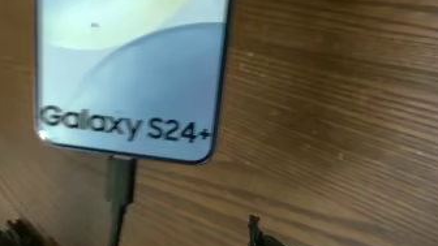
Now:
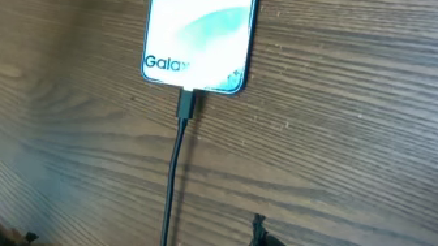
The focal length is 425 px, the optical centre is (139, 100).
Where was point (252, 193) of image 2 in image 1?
[300, 222]
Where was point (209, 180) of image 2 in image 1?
[255, 205]
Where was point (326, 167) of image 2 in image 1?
[381, 202]
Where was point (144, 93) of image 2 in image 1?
hidden
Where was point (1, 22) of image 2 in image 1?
hidden
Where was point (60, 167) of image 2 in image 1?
[102, 181]
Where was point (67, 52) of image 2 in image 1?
hidden
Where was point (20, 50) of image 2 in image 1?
hidden
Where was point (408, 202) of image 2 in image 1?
out of view
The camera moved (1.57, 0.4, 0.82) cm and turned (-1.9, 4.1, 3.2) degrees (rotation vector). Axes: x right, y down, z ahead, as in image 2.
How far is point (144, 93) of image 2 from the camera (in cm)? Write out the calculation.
In image 1: hidden, so can't triangulate
Depth ≈ 35.1 cm
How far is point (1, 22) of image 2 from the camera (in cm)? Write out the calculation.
In image 1: hidden, so can't triangulate
Depth ≈ 54.5 cm
